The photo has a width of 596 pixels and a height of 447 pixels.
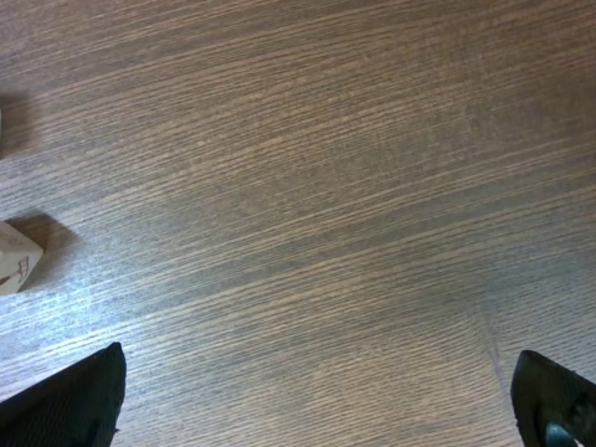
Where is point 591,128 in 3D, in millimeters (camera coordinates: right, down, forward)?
(158, -51, 207)

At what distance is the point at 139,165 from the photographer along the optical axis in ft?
0.730

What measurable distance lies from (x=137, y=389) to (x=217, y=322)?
5.5 centimetres

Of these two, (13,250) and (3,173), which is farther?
(3,173)

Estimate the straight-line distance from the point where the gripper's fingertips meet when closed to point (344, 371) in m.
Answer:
0.122

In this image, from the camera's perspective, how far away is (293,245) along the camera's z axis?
0.701 feet

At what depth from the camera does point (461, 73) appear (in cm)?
21.4

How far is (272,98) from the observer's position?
220 millimetres

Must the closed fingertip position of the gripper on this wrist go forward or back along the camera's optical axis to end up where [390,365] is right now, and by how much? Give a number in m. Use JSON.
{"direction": "forward", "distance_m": 0.111}

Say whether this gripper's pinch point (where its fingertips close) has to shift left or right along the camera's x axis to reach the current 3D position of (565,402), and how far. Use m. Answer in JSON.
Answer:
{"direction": "right", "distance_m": 0.046}

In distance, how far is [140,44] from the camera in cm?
22.7

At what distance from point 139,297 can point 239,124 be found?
0.106 m

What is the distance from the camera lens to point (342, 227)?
0.213 metres

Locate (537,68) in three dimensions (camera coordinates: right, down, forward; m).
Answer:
(0.131, -0.085, 0.211)

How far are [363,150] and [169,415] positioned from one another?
0.564 ft

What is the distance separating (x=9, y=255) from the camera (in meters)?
0.199

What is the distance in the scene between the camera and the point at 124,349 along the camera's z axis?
0.216 metres

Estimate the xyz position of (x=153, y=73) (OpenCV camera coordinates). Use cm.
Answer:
(-8.0, -8.3, 22.6)

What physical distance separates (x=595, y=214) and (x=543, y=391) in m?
0.168

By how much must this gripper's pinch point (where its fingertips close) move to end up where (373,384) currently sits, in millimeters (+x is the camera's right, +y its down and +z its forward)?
(34, 49, 111)

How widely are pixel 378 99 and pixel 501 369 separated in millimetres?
156

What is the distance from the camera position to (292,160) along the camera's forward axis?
0.712 feet

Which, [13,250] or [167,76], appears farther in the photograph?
[167,76]

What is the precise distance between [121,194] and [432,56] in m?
0.185

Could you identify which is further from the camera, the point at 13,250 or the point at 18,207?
the point at 18,207
